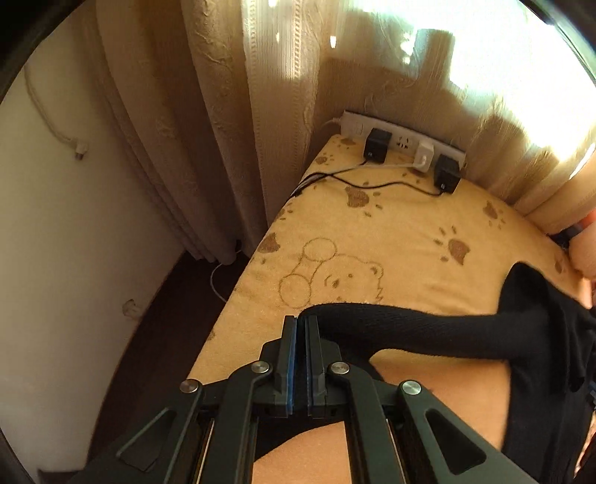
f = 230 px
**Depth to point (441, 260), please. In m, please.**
0.261 meters

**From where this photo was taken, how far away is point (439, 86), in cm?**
23.1 centimeters

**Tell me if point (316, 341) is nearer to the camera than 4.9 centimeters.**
No

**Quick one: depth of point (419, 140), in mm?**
329 millimeters

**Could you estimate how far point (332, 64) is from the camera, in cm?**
27.0 centimeters

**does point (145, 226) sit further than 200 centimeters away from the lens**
No

